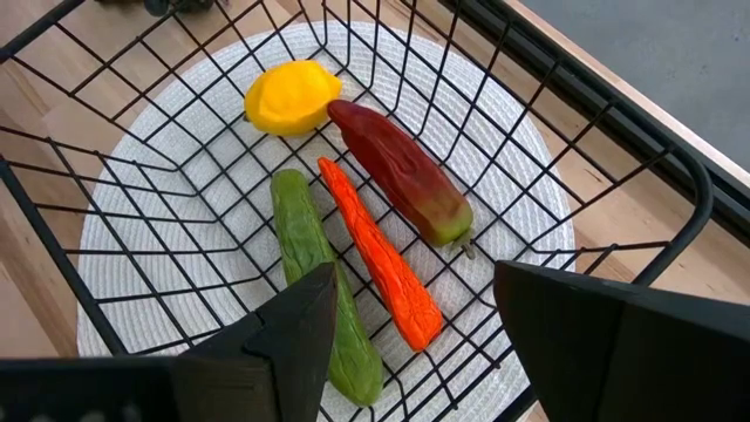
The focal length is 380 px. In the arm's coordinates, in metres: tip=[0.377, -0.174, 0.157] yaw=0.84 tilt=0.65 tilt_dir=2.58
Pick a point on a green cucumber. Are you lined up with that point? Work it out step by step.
Green cucumber: pixel (355, 368)
Spot straight below the gripper: (428, 300)
Gap right in the picture ≈ -0.043 m
Gap up in the picture ≈ -0.040 m
Picture right, in the arm's axes = (cos(yaw), sin(yaw)) = (cos(0.84), sin(0.84)) = (0.667, 0.745)
Picture up, in the arm's axes = (-sin(yaw), cos(yaw)) = (-0.745, 0.667)
Move = gap right * picture right + gap up * picture up = -0.043 * (0.667, 0.745) + (-0.040) * (-0.745, 0.667) = (0.001, -0.059) m
New position = tip + move = (0.377, -0.174) + (0.001, -0.059) = (0.378, -0.233) m
Length of the move = sqrt(0.001^2 + (-0.059)^2) = 0.059 m
Lined up (within 0.02 m)? 0.059 >= 0.02, so no
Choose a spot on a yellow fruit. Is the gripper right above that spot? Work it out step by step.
Yellow fruit: pixel (290, 94)
Spot straight below the gripper: (428, 300)
Gap right in the picture ≈ -0.091 m
Gap up in the picture ≈ 0.139 m
Picture right, in the arm's axes = (cos(yaw), sin(yaw)) = (cos(0.84), sin(0.84)) = (0.667, 0.745)
Picture up, in the arm's axes = (-sin(yaw), cos(yaw)) = (-0.745, 0.667)
Move = gap right * picture right + gap up * picture up = -0.091 * (0.667, 0.745) + 0.139 * (-0.745, 0.667) = (-0.164, 0.025) m
New position = tip + move = (0.377, -0.174) + (-0.164, 0.025) = (0.213, -0.149) m
Length of the move = sqrt((-0.164)^2 + 0.025^2) = 0.166 m
Lined up (within 0.02 m)? 0.166 >= 0.02, so no
